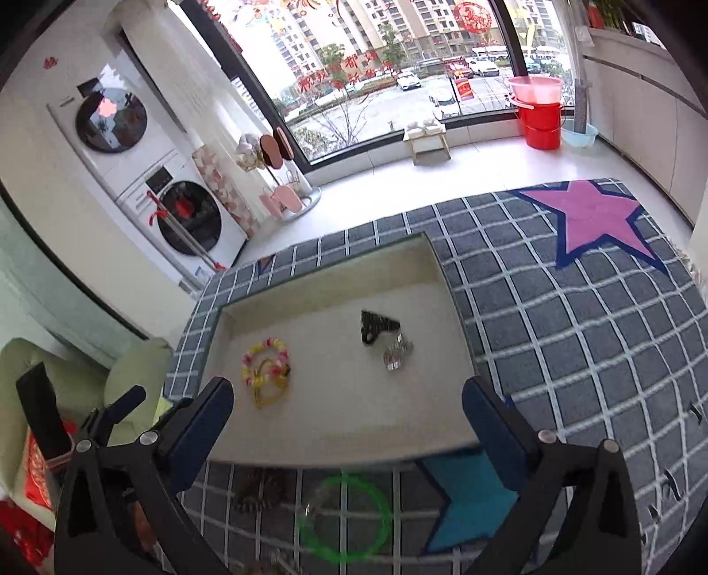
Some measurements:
Measured from the camera, is the spot at (453, 273) farther than the spot at (317, 104)? (Y/N)
Answer: N
In this image, which is closer: the spot at (479, 129) or the spot at (533, 208)?
Answer: the spot at (533, 208)
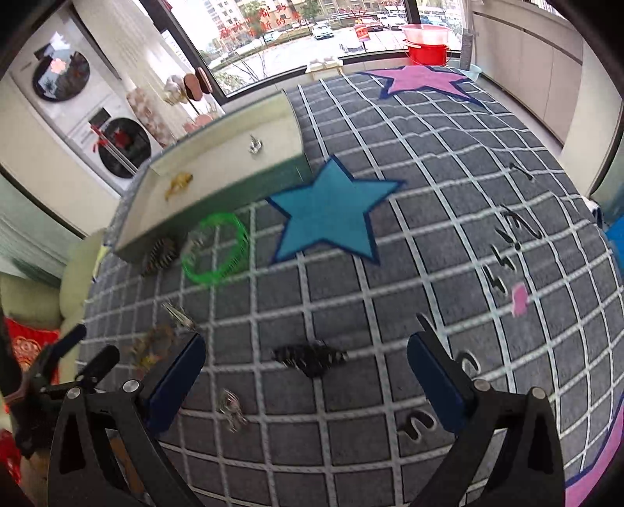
Measured from the camera, is the spot at (497, 180) farther than the spot at (280, 67)? (Y/N)
Answer: N
In this image, which is closer: the spot at (428, 447) or the spot at (120, 345)?
Answer: the spot at (428, 447)
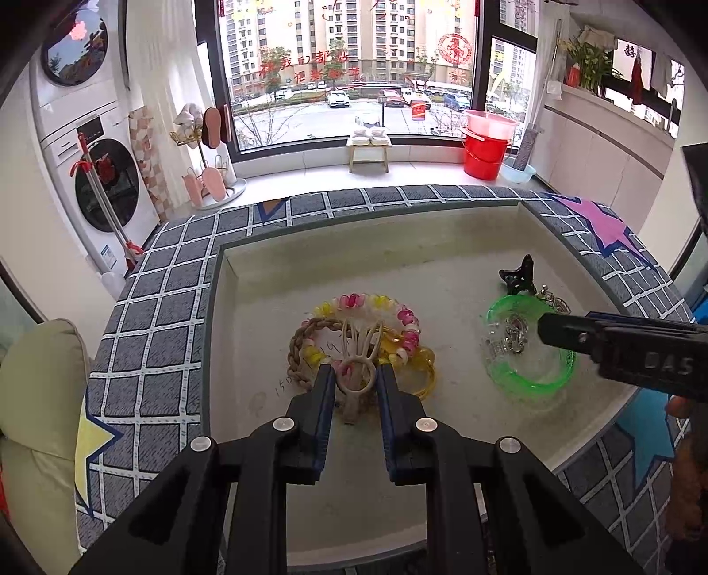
Measured from the camera, is the spot at (157, 142) farther than the spot at (300, 169)? (Y/N)
Answer: N
In this image, which is closer: the spot at (552, 108) or the spot at (391, 409)?
Answer: the spot at (391, 409)
